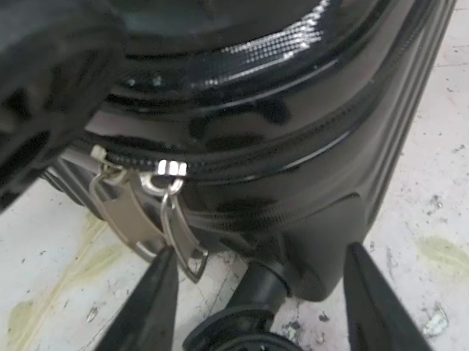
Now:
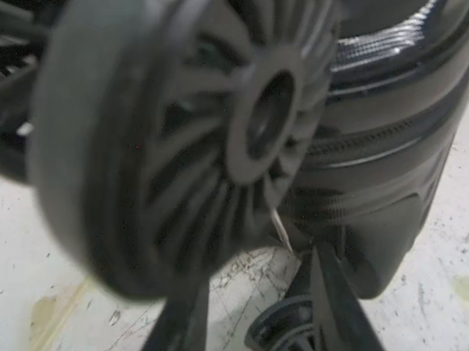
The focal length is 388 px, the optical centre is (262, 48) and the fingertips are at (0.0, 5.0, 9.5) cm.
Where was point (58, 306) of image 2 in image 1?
[35, 309]
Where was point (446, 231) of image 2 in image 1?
[412, 196]
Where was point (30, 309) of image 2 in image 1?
[7, 315]
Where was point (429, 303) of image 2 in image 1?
[396, 265]
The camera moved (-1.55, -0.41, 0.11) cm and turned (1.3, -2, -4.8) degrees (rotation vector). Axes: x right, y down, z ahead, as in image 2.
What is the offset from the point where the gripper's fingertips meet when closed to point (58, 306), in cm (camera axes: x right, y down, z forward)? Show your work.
In image 1: (35, 309)
Lens distortion: small
With the camera's turn undone = (35, 309) rotated by (-1.3, 2, 4.8) degrees = (29, 297)
Shift in x = 29 - 58 = -29 px
Pixels from centre = 29 - 262 = -233 px
Depth = (focal length · move right - pixels from centre · move ahead) / shift = (388 · (-1.55) - (-233) · 0.11) / (-29) = (-601.4 - (-25.63)) / (-29) = -575.77 / (-29) = 19.9 cm
Right of the camera ≈ -10.5 cm
Down from the camera ≈ 12.5 cm
Offset = (right, down, depth) - fingertips = (-10.5, 12.5, 19.9) - (0.0, 5.0, 9.5) = (-10.5, 7.5, 10.4) cm
Would the fingertips close on that exact spot? no
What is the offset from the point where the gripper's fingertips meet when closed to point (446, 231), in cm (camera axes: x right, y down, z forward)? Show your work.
In image 1: (412, 196)
Lens distortion: small
With the camera's turn undone = (412, 196) rotated by (-1.3, 2, 4.8) degrees = (416, 221)
Shift in x = 416 - 446 = -30 px
Pixels from centre = 416 - 262 = 154 px
Depth = (focal length · move right - pixels from centre · move ahead) / shift = (388 · (-1.55) - 154 · 0.11) / (-30) = (-601.4 - 16.94) / (-30) = -618.34 / (-30) = 20.6 cm
Right of the camera ≈ 9.8 cm
Down from the camera ≈ 9.2 cm
Offset = (right, down, depth) - fingertips = (9.8, 9.2, 20.6) - (0.0, 5.0, 9.5) = (9.8, 4.2, 11.1) cm
Would the fingertips close on that exact spot? no
